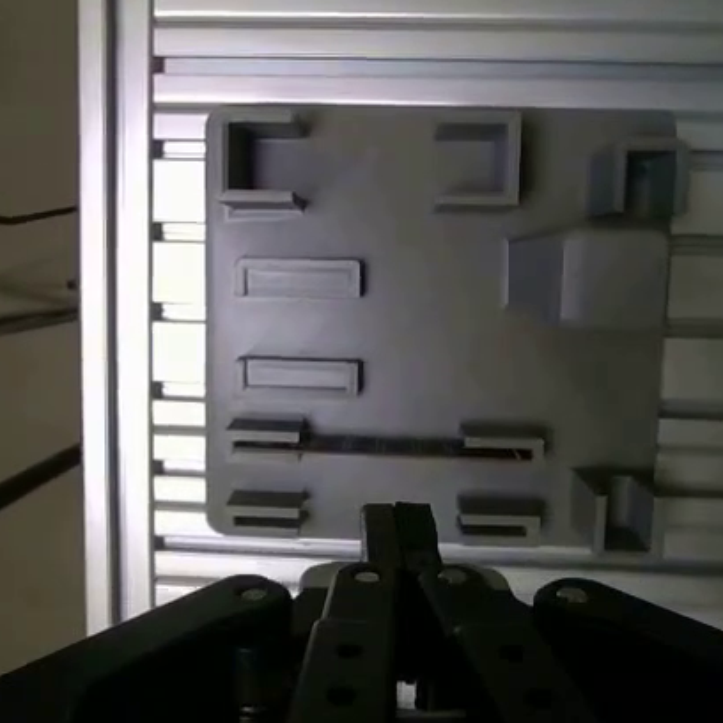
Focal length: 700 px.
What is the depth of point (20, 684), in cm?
8.8
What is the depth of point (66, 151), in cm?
115.4
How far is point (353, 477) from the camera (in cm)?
34.2
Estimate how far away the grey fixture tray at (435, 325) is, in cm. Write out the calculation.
Physical span ≈ 21.5 cm
Edge pixels: (209, 322), (663, 333)
Span in pixels = √((663 − 209)² + (333 − 322)²) = 454 px
Distance from the camera = focal length × physical span ÷ span in pixels = 700 × 21.5 ÷ 454 = 33.1 cm
